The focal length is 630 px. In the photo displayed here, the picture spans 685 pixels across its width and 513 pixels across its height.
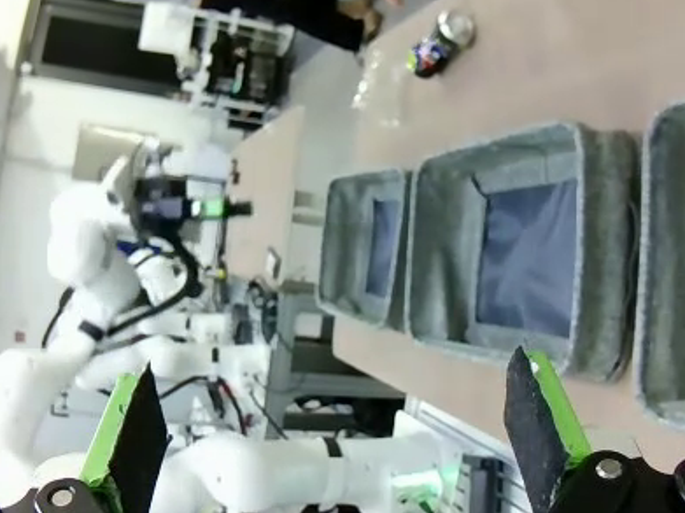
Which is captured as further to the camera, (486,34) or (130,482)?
(486,34)

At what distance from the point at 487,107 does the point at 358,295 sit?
420 millimetres

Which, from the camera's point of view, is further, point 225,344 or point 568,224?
point 225,344

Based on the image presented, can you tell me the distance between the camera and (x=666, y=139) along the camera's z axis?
42.0 centimetres

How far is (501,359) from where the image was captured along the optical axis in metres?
0.59

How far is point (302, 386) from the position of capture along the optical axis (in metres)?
2.10

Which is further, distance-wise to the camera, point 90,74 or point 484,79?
point 90,74

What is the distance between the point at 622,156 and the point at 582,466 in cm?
47.6

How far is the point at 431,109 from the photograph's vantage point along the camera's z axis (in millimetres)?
937

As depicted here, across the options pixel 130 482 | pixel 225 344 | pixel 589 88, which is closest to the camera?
pixel 130 482

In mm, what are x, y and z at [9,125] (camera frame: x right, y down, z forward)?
(-2918, -1123, 5047)

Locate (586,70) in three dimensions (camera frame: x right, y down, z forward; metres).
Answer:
(0.254, -0.186, 0.612)

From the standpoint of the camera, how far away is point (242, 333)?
233.0 centimetres

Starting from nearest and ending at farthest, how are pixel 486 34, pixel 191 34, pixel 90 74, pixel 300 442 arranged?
pixel 486 34 → pixel 300 442 → pixel 191 34 → pixel 90 74

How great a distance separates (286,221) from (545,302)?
56.78 inches

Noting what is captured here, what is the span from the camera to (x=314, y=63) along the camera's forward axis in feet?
13.90

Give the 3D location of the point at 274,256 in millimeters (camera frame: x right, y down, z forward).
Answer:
(-222, 1, 2095)

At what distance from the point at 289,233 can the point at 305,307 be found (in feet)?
0.82

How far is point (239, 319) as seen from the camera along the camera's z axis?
7.853ft

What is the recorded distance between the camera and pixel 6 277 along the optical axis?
16.689ft

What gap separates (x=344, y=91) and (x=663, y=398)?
11.428 feet

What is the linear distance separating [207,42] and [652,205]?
4.25 m

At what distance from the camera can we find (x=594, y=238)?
0.50 m
